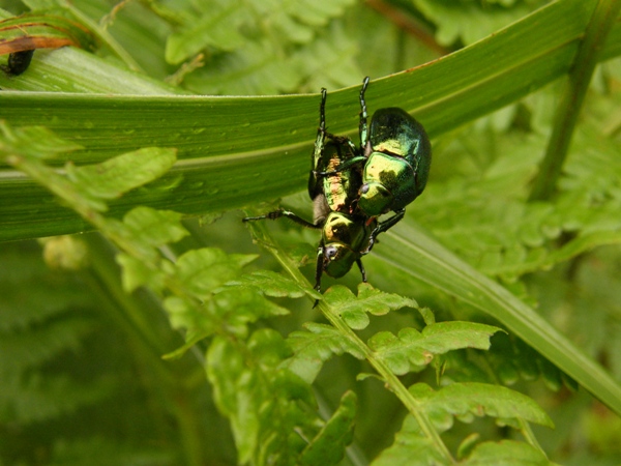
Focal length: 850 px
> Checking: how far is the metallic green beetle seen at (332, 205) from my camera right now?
0.097 meters.
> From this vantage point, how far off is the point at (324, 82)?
0.125 meters.
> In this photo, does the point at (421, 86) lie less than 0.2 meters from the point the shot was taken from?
Yes.
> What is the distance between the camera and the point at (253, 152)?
0.086 meters.
